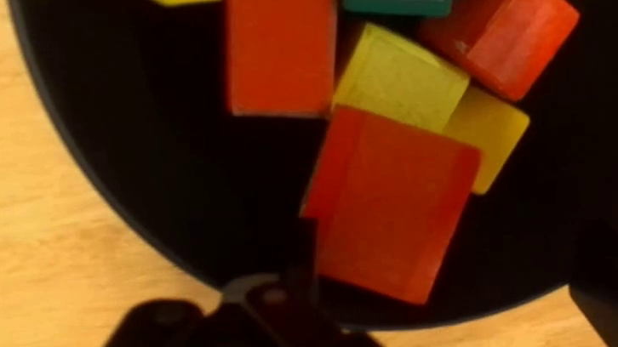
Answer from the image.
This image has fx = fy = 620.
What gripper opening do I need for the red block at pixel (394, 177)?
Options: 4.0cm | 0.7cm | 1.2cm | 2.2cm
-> 4.0cm
